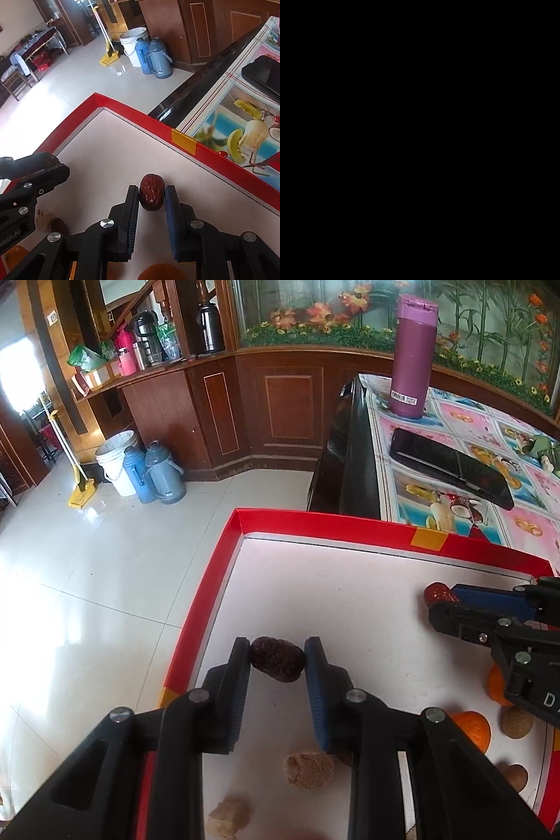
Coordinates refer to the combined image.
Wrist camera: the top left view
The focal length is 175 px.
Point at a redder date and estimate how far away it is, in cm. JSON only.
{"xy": [151, 195], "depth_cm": 11.1}
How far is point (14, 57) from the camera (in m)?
2.218
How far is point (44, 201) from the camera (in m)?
0.166
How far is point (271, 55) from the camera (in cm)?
22.1
